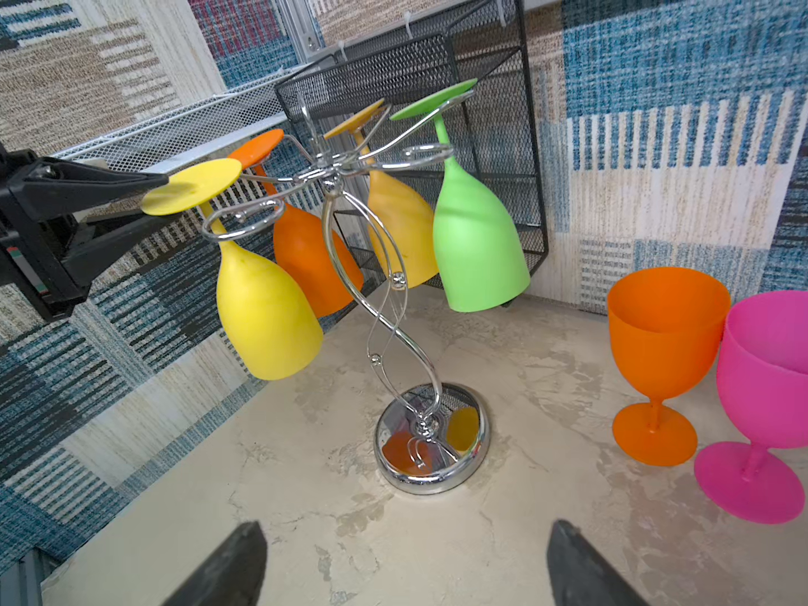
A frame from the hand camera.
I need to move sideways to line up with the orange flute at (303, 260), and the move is 11 cm left.
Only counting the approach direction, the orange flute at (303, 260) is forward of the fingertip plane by 32 cm.
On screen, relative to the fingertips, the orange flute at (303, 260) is higher.
